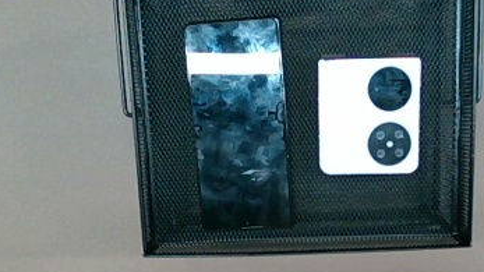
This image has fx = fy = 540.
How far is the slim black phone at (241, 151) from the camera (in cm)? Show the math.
Physical span ≈ 15.7 cm
Endpoints: (230, 21), (248, 228)
Span in the image = √((248 - 230)² + (228 - 21)²) = 208 px
Distance = focal length × physical span / span in the image = 540 × 15.7 / 208 = 40.8 cm
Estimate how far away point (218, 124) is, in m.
0.415
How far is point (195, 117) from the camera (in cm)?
41.5
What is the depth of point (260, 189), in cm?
42.2
